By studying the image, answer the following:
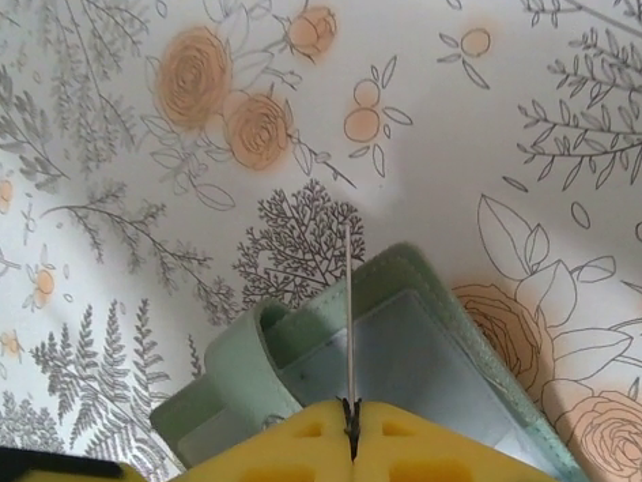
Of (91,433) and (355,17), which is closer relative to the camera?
(355,17)

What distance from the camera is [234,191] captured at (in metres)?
0.199

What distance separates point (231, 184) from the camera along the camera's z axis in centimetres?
19.9

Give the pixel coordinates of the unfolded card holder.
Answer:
(438, 350)

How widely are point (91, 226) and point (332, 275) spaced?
0.421 ft

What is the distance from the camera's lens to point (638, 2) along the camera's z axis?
0.127 metres

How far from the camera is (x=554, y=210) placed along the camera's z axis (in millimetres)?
139

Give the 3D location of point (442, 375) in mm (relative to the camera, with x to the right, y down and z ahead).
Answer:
(32, 35, 137)

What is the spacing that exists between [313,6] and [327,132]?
4.4 centimetres

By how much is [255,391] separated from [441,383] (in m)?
0.048

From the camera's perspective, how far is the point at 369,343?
14.3 cm

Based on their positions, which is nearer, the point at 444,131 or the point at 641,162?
the point at 641,162

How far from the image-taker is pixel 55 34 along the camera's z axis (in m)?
0.258

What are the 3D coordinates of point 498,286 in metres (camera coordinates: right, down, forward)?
(0.050, 0.013, 0.147)

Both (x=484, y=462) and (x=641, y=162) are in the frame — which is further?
(x=641, y=162)

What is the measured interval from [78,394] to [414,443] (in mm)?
220

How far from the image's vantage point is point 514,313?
0.145 m

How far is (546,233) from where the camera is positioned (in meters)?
0.140
